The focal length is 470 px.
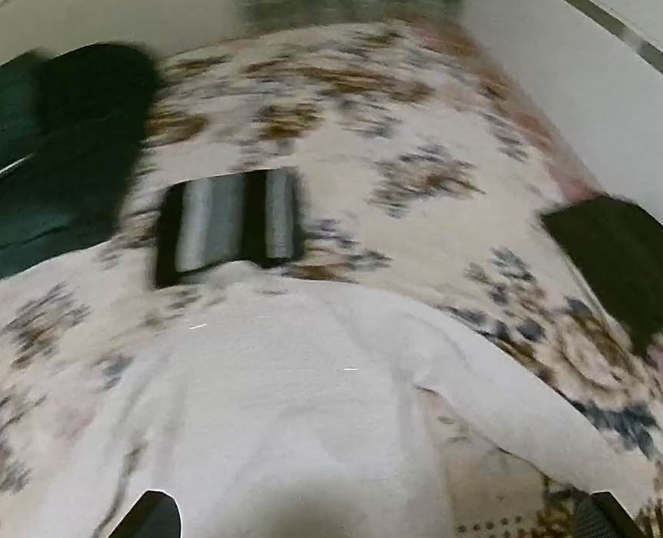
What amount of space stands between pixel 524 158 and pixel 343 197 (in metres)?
0.414

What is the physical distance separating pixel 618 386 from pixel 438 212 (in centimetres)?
44.3

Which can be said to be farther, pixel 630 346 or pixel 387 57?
pixel 387 57

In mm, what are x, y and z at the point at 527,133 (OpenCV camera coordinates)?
(455, -343, 1016)

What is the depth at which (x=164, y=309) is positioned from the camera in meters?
0.763

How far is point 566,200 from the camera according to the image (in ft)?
2.818

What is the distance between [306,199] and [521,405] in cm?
54.6

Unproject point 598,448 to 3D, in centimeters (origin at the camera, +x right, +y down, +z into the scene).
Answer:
(37.8, 24.6, 54.2)

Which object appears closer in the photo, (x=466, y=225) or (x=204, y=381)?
(x=204, y=381)

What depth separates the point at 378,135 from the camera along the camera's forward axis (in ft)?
3.262

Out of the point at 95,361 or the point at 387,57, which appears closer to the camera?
the point at 95,361

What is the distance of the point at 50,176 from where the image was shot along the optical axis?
0.852 m

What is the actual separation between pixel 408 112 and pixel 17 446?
1061 mm

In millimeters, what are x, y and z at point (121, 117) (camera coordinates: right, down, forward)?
(-504, -377, 989)

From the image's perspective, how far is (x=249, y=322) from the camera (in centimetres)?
72.4

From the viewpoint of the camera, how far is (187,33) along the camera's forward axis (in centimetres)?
150.0

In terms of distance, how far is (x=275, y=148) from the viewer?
998 millimetres

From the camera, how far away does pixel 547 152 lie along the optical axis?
0.967 m

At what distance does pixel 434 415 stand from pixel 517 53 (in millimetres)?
1052

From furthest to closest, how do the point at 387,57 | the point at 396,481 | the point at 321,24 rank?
the point at 321,24 > the point at 387,57 > the point at 396,481

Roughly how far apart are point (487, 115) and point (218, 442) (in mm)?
929

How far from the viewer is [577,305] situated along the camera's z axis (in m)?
0.699

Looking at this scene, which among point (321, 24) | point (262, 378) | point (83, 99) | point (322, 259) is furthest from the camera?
point (321, 24)
